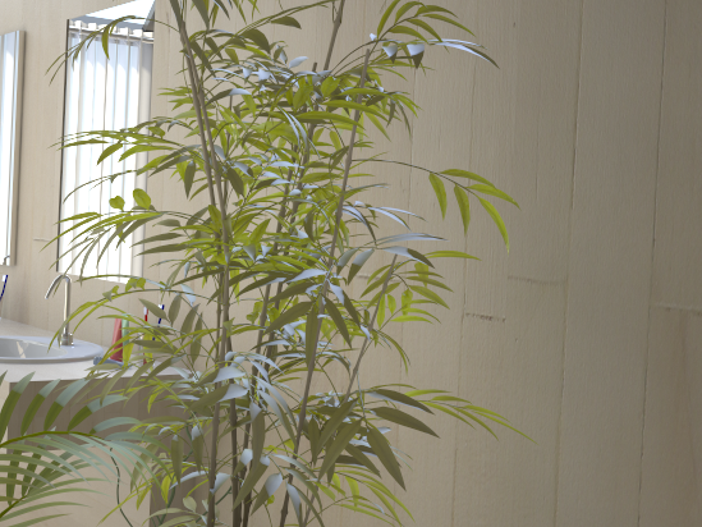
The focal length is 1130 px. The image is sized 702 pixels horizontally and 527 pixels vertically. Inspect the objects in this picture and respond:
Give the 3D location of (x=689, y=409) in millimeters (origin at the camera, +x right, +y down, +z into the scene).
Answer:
(536, 232, 1821)

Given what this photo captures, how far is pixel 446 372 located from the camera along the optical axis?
2275 mm

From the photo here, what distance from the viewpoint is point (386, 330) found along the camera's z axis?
2.43 meters

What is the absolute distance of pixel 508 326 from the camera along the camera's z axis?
7.02ft

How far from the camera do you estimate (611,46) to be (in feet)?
6.40

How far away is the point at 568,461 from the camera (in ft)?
6.62

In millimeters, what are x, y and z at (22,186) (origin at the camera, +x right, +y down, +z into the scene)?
(-1209, -284, 4118)

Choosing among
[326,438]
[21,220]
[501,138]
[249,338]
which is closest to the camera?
[326,438]

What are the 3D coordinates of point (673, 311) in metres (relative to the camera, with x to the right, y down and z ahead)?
(0.52, 0.08, 1.85)

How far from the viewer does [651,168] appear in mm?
1885

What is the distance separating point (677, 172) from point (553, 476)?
0.59 metres

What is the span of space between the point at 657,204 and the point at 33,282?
2.70 meters

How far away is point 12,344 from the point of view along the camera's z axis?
3.52 m

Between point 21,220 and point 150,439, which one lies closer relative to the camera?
point 150,439

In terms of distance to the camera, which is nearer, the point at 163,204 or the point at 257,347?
the point at 257,347

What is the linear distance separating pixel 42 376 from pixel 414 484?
3.46 ft

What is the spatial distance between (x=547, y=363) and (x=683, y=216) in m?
0.39

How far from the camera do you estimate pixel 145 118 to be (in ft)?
11.0

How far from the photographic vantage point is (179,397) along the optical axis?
75.0 inches

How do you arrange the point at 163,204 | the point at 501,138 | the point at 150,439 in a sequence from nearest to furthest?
the point at 150,439 → the point at 501,138 → the point at 163,204

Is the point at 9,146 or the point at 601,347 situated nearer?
the point at 601,347

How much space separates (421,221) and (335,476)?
0.57 m

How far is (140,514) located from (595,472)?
1.48 metres
